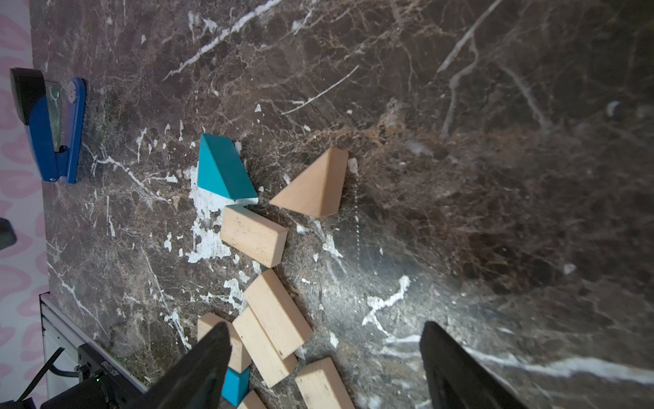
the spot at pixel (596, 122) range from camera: 104mm
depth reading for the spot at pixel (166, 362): 287mm
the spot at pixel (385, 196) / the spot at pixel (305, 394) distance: 151mm
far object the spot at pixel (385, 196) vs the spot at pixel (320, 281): the spot at pixel (320, 281)
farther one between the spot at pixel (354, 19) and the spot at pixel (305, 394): the spot at pixel (305, 394)
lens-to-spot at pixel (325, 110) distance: 163mm
